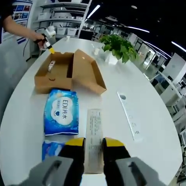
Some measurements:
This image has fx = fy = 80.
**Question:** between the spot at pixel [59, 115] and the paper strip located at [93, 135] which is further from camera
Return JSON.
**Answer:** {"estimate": "spot at pixel [59, 115]"}

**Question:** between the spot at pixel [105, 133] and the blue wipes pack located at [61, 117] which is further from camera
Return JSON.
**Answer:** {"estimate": "spot at pixel [105, 133]"}

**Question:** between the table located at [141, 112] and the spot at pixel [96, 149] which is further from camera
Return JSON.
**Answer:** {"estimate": "table located at [141, 112]"}

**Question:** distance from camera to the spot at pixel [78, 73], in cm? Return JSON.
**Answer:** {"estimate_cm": 36}

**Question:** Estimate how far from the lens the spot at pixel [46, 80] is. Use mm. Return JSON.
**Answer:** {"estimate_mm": 267}

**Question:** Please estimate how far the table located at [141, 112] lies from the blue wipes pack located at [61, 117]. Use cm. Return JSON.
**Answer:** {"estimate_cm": 42}

